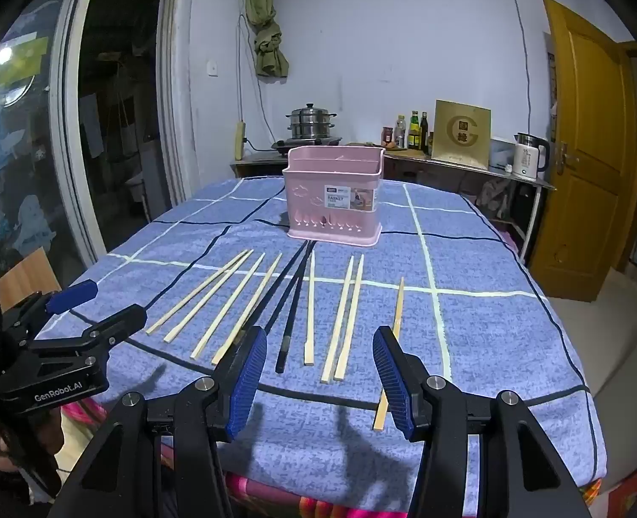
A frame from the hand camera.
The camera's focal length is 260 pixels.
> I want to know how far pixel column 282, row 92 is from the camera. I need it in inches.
Roughly 63.0 in.
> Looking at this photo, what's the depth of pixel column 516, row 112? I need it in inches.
Roughly 44.0 in.
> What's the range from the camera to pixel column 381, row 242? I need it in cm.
Roughly 39.4 cm.
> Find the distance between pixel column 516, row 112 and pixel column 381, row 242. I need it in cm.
Roughly 167.5 cm.
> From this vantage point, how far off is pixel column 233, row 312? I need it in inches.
Roughly 10.6 in.
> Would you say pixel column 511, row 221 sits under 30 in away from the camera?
Nope.
